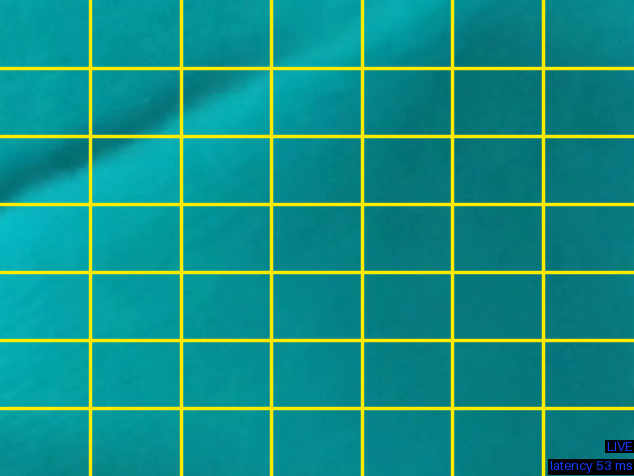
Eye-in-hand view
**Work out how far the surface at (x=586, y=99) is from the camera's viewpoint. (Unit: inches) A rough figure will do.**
3

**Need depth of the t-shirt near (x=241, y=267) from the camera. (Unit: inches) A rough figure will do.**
3

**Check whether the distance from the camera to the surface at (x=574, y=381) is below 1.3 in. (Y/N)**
N

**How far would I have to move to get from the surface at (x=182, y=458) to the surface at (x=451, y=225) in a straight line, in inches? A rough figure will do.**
1

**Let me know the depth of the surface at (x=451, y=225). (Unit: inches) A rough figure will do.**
3

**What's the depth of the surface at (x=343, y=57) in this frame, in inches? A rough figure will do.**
3

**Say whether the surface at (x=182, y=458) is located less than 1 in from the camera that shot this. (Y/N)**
N

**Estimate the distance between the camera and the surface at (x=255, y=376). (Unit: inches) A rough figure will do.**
3

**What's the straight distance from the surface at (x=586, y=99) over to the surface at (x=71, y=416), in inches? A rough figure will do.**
2

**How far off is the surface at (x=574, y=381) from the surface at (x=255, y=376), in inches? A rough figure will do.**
1

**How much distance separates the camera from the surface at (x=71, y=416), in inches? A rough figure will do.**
3

